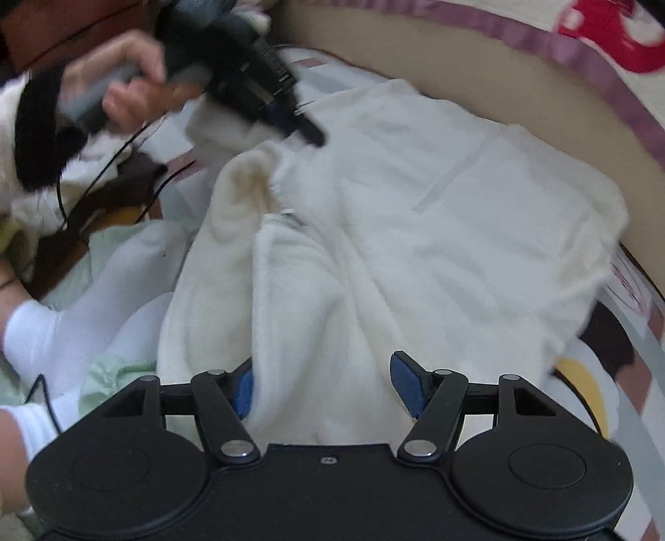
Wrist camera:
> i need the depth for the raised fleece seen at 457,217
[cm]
Around 30.7cm.
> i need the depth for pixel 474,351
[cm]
Around 23.0cm.
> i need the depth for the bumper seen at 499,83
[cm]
Around 37.6cm.
